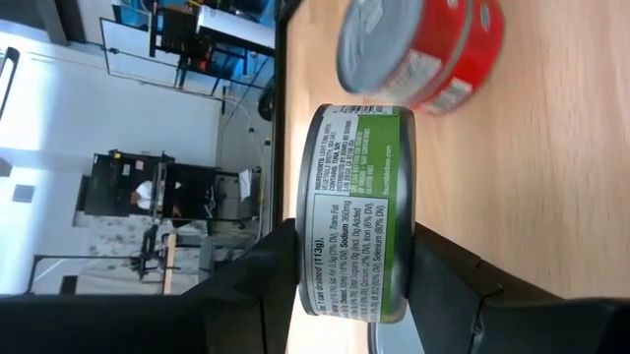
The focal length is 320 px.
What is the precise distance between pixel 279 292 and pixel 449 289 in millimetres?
37

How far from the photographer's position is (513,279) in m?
0.065

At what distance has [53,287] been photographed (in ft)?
10.486

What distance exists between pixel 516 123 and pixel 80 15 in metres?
4.234

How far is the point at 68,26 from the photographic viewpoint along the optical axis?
3272mm

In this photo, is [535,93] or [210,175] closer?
[535,93]

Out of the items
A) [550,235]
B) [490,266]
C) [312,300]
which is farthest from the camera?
[550,235]

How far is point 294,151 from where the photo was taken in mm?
536

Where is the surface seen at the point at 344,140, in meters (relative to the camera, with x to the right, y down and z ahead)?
(0.007, -0.011, 0.090)

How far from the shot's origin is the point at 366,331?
0.999ft

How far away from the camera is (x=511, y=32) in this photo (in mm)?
175

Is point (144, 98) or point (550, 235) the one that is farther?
point (144, 98)

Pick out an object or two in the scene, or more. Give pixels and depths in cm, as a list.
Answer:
- green-labelled tin [356,213]: 8.3 cm
- red tin [433,49]: 16.1 cm

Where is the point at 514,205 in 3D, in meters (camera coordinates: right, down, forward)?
(0.103, 0.013, 0.165)

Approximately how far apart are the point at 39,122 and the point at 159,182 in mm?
1465

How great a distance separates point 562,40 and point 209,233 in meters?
3.858

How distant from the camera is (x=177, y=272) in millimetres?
3196

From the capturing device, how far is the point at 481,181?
183mm
